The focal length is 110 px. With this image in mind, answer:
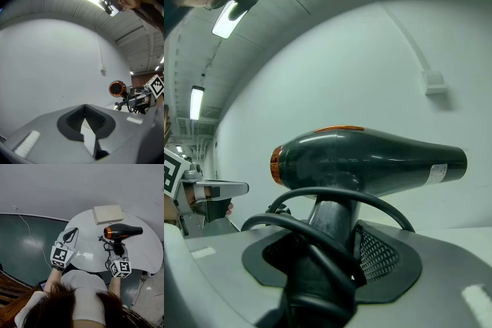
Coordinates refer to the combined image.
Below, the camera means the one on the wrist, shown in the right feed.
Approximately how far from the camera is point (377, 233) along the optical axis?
73 mm

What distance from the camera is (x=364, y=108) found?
1.402 ft

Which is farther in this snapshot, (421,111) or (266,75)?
(266,75)

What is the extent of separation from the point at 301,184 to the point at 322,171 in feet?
0.084

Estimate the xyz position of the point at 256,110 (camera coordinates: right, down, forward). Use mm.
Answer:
(-676, -508, 914)

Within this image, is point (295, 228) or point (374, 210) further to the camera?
point (374, 210)

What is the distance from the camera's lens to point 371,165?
9.8cm

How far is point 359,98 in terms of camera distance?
43.4 centimetres

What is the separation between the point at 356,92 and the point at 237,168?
156.7 cm

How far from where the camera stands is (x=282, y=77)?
71.0 cm

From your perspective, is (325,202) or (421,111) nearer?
(325,202)

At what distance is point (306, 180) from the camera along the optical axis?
0.358 feet

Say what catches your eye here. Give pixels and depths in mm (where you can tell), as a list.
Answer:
- hair dryer [369, 163]: 98 mm
- black cord [319, 192]

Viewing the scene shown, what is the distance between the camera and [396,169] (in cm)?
9.7

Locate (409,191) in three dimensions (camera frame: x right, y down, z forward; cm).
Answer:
(30.2, 10.1, 35.1)

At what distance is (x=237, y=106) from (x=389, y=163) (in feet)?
6.520

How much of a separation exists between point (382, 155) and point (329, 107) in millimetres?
494

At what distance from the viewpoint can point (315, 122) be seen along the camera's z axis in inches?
21.86
